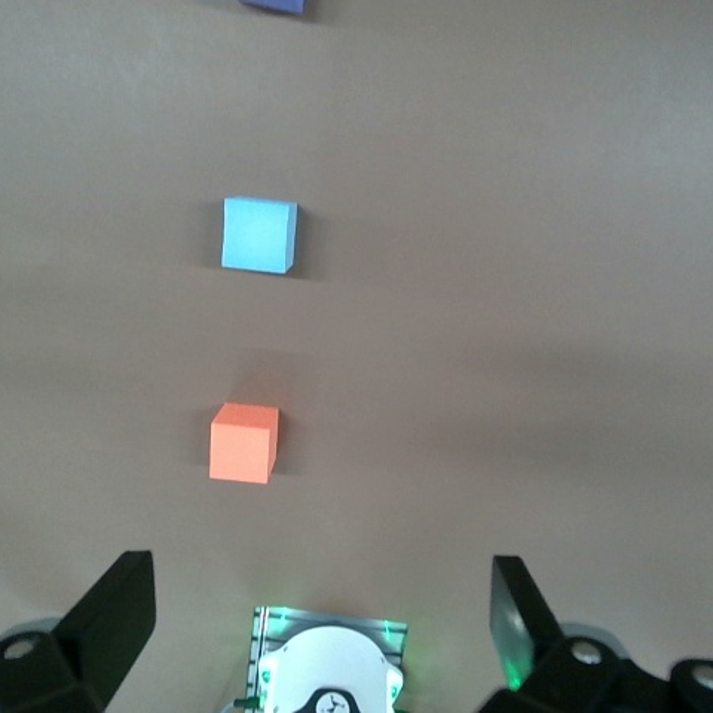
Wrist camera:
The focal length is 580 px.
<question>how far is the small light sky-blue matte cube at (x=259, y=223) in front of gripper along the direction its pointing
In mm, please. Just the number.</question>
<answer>377</answer>
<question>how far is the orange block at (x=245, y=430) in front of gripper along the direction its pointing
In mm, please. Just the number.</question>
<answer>420</answer>
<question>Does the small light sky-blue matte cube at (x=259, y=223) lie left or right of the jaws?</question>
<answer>left</answer>
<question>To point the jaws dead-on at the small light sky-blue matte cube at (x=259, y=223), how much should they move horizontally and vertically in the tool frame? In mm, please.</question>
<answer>left: 83, up: 140</answer>
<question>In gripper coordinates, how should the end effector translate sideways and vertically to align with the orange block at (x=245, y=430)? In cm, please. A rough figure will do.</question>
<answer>left: 11, down: 6</answer>
